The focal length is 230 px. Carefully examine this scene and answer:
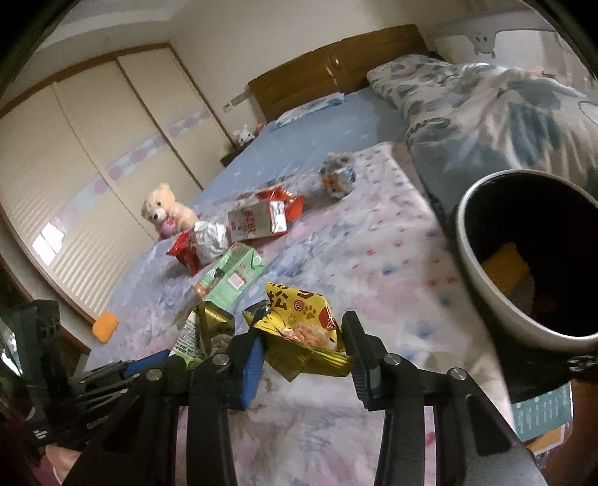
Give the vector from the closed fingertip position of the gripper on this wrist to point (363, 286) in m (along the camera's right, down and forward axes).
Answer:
(0.048, -0.012, 0.058)

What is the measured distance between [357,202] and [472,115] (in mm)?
283

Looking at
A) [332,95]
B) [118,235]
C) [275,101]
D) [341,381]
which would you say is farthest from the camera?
[275,101]

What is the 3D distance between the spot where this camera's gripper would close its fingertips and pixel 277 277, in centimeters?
12.4

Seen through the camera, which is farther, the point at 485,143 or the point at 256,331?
the point at 485,143

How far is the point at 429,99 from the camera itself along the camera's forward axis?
1.456 feet

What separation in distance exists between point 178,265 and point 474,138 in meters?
0.58

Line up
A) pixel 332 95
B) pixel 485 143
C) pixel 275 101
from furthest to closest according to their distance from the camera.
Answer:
1. pixel 275 101
2. pixel 332 95
3. pixel 485 143

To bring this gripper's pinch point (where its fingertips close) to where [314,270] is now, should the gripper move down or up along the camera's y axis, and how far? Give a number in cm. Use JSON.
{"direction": "up", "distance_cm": 2.3}

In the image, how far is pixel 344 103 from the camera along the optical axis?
1.40 metres

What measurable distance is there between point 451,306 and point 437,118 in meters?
0.35

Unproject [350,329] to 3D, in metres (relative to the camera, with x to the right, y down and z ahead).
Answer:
(0.021, 0.033, 0.099)

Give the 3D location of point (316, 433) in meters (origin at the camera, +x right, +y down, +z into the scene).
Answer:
(0.008, 0.114, 0.117)

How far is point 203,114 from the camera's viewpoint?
2.04 m

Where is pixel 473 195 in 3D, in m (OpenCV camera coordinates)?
(0.165, -0.059, 0.174)

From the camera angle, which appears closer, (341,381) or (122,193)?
(341,381)

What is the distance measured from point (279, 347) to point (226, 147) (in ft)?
9.10

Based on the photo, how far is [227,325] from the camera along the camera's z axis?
0.18 metres

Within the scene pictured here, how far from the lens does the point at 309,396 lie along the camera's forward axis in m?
0.14

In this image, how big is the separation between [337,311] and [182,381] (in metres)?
0.14

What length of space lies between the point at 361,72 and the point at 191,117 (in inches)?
68.85

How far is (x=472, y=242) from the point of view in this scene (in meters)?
0.18

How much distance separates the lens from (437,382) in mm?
63

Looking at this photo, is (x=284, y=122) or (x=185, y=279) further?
(x=284, y=122)

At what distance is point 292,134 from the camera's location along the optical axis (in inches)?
49.18

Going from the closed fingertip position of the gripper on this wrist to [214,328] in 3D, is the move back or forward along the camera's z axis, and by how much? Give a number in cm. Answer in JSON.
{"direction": "forward", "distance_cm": 4.1}

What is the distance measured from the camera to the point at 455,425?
4.2cm
